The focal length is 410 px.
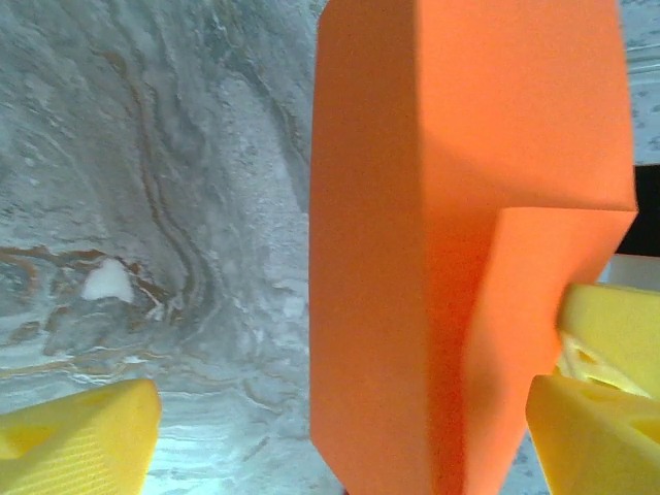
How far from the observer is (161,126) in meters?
0.185

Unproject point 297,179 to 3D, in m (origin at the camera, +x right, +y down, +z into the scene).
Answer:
(-0.026, -0.047, 0.277)

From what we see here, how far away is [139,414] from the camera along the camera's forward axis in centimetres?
8.5

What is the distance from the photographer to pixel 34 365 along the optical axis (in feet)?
0.476

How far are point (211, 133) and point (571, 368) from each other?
189 mm

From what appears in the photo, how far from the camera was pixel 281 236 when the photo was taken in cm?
26.5

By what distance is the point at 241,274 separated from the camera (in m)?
0.235

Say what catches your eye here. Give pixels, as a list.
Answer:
- orange paper (413, 258)

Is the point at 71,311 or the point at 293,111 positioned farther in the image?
the point at 293,111

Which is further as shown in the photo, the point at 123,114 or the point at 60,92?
the point at 123,114

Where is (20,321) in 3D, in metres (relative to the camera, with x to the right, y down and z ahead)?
(-0.111, 0.026, 0.141)

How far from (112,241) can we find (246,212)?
0.270 ft

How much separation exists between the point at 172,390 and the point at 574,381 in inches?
7.00

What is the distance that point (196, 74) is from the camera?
0.200 metres

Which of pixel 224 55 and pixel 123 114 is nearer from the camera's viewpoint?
pixel 123 114

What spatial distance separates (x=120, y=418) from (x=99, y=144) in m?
0.123

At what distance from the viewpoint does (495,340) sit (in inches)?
4.06

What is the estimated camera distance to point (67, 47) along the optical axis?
14.9 centimetres
